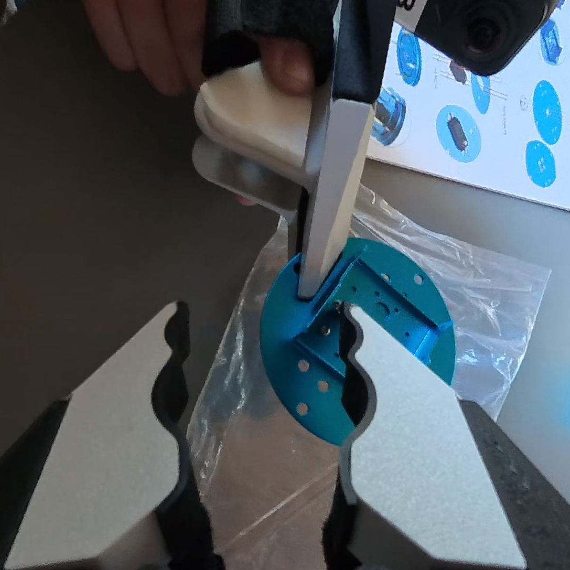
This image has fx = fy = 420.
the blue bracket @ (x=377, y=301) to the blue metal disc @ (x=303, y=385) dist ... 4.3 cm
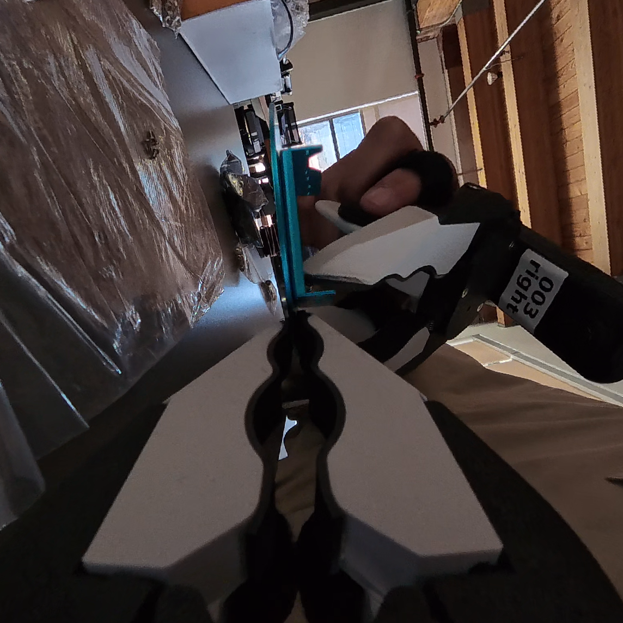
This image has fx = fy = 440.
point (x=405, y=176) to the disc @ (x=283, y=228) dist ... 8.8 cm
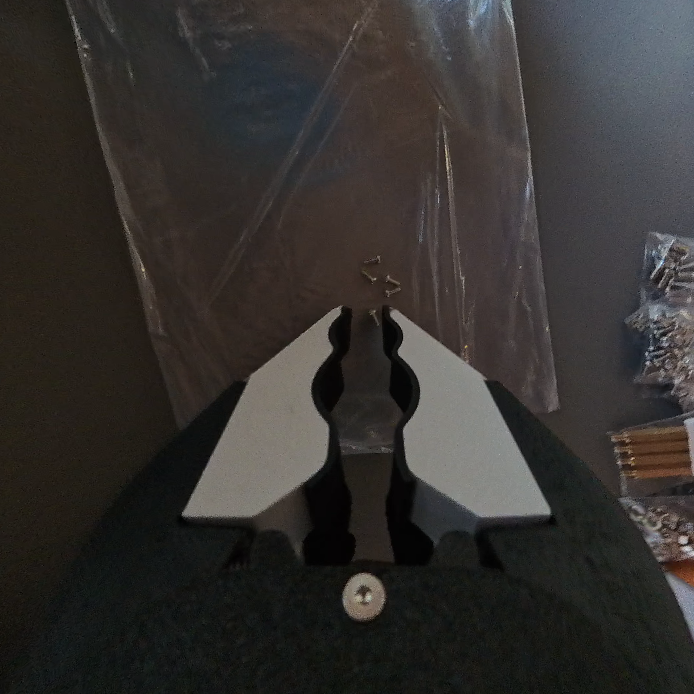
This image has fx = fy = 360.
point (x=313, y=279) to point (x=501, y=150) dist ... 10.4 cm
